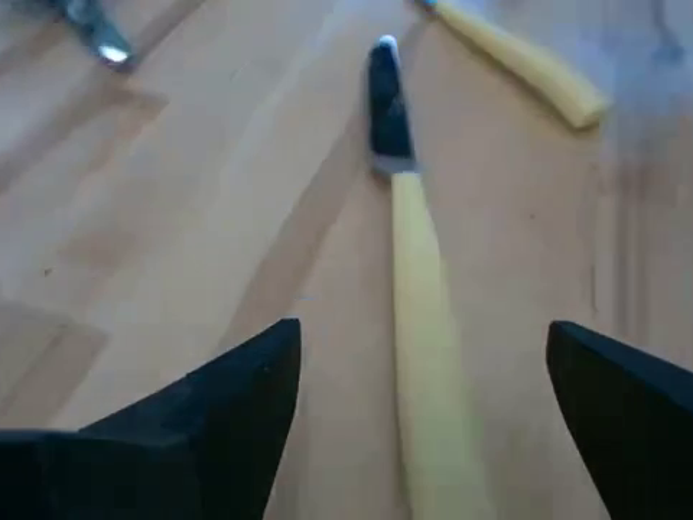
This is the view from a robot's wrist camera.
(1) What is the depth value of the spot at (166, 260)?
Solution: 15.8 cm.
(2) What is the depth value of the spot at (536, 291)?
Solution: 15.4 cm.
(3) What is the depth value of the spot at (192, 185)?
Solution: 17.9 cm.
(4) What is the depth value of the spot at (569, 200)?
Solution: 18.0 cm.
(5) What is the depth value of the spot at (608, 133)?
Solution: 20.7 cm.
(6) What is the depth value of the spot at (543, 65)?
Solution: 21.9 cm.
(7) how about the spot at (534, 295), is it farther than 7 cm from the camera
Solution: Yes.
